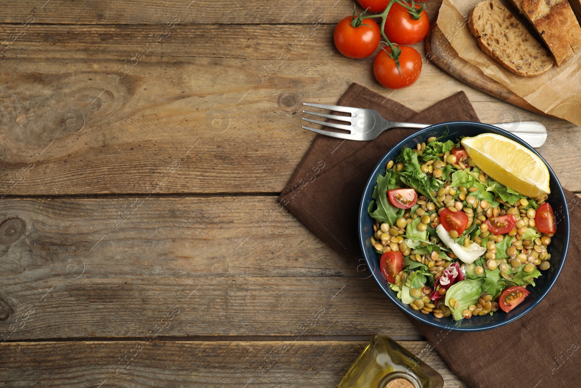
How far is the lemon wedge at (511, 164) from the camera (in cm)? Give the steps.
Edges: (460, 141), (549, 188)
True size ≈ 7.7 cm
Apparent size = √((549 - 460)² + (188 - 141)²) = 101 px
Focal length ≈ 980 px
Distance = focal length × true size / apparent size = 980 × 7.7 / 101 = 74.7 cm
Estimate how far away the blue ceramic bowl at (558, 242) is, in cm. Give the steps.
Edges: (358, 225), (569, 225)
True size ≈ 16.3 cm
Apparent size = 569 - 358 = 211 px
Distance = focal length × true size / apparent size = 980 × 16.3 / 211 = 75.7 cm
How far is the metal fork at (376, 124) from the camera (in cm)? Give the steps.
Edges: (304, 119), (546, 139)
True size ≈ 19.9 cm
Apparent size = √((546 - 304)² + (139 - 119)²) = 243 px
Distance = focal length × true size / apparent size = 980 × 19.9 / 243 = 80.3 cm
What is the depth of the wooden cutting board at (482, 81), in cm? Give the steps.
Edges: (432, 24), (554, 117)
True size ≈ 12.7 cm
Apparent size = √((554 - 432)² + (117 - 24)²) = 153 px
Distance = focal length × true size / apparent size = 980 × 12.7 / 153 = 81.3 cm
